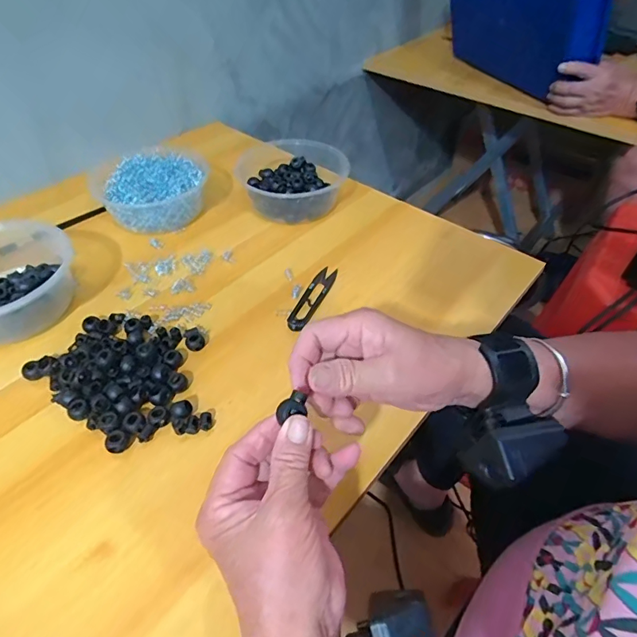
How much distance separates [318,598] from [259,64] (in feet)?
2.509

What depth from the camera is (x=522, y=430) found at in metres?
0.268

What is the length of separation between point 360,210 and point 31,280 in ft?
1.194

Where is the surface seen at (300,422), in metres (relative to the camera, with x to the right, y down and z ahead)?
(-0.010, 0.057, 0.240)

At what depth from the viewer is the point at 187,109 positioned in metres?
0.677

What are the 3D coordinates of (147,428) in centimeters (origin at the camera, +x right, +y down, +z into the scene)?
(-13.5, 8.7, 34.7)

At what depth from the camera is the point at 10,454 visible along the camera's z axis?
337 millimetres

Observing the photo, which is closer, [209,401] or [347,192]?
[209,401]

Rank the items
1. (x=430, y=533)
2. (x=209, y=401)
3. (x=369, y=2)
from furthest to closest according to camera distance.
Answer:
(x=369, y=2), (x=430, y=533), (x=209, y=401)

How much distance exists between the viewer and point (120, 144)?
2.068 feet

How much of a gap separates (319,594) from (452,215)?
1258 mm

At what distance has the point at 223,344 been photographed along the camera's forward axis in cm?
41.6

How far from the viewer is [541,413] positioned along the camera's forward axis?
0.967 feet

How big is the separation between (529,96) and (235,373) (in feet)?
2.226

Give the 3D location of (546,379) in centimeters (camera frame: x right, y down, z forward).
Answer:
(14.5, 3.9, 28.1)

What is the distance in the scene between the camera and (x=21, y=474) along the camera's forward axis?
1.072 ft

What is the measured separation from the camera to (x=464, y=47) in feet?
2.836

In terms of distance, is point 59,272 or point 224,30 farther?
point 224,30

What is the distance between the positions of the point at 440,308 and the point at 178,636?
13.56 inches

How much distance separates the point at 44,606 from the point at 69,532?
1.72 inches

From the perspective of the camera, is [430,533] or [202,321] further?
[430,533]

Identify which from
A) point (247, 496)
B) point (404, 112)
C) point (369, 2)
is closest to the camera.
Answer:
point (247, 496)

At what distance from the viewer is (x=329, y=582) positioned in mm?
214
